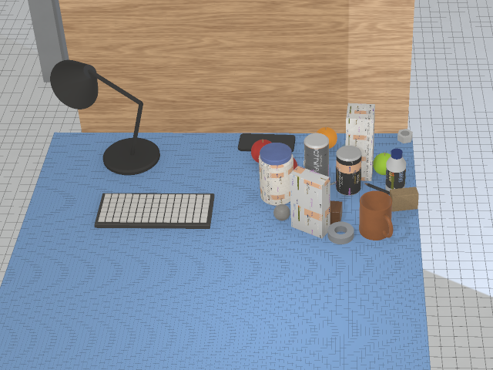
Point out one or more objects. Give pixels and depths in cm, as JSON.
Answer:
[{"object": "bottle", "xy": [395, 170], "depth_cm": 283.9}, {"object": "keyboard", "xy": [155, 210], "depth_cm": 285.4}]

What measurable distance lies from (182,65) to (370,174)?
30.50 inches

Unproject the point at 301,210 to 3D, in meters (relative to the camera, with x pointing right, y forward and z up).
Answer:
(0.138, 2.747, -0.065)

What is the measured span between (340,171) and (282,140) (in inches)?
11.29

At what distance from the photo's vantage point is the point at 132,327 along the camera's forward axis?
8.378 ft

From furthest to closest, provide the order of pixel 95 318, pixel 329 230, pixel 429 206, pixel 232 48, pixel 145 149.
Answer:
pixel 429 206, pixel 232 48, pixel 145 149, pixel 329 230, pixel 95 318

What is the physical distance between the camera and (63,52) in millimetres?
4572

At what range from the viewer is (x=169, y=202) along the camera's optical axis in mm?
2879

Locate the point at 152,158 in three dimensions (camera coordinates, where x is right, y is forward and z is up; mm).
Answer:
(-261, 3029, 74)

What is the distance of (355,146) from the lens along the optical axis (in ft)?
9.363

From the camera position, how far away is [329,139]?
3.015 metres

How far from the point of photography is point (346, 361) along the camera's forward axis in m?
2.443

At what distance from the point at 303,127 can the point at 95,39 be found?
0.708m

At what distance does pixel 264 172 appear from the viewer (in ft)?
9.221

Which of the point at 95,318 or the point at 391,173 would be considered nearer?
the point at 95,318

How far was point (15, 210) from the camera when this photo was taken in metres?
3.979

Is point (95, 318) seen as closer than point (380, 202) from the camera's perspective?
Yes

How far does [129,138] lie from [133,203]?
28.7cm
